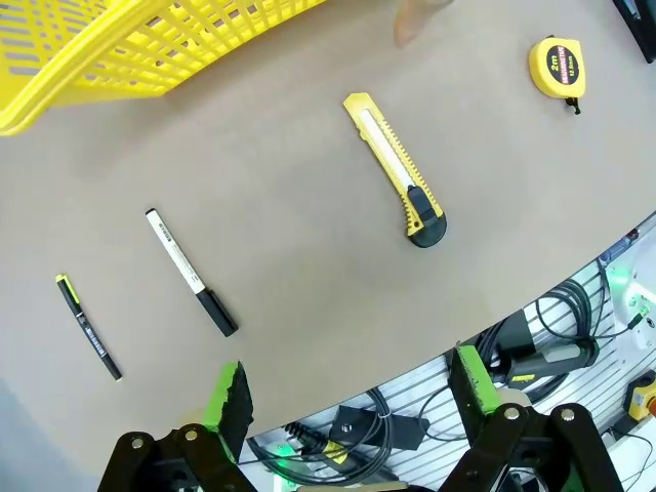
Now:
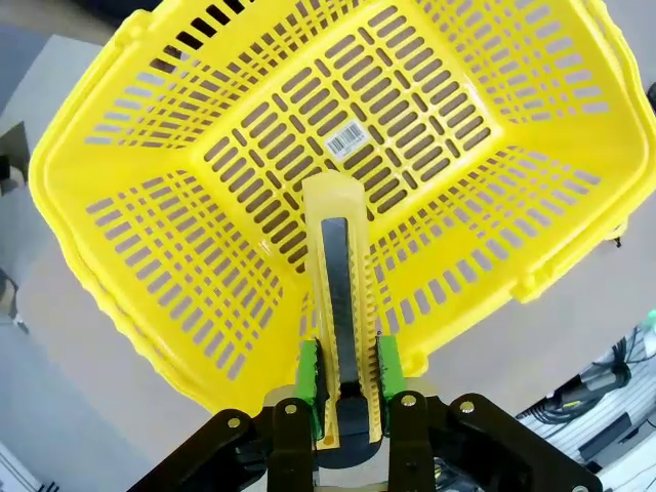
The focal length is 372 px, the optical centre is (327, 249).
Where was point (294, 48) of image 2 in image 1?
out of view
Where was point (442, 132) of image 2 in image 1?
out of view
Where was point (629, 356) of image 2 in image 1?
[596, 330]
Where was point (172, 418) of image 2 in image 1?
[11, 294]
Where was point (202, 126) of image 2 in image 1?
out of view
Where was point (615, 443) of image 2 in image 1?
hidden
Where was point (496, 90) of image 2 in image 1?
out of view
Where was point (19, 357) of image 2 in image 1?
out of view
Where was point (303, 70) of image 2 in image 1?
out of view
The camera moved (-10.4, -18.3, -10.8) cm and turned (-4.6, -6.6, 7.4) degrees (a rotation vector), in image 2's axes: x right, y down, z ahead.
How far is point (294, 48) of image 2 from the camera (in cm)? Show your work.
Same point in image 1: out of view, so can't triangulate
Depth by eye ≈ 31.2 cm
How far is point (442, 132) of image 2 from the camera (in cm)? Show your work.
Same point in image 1: out of view, so can't triangulate
Depth by eye ≈ 34.4 cm
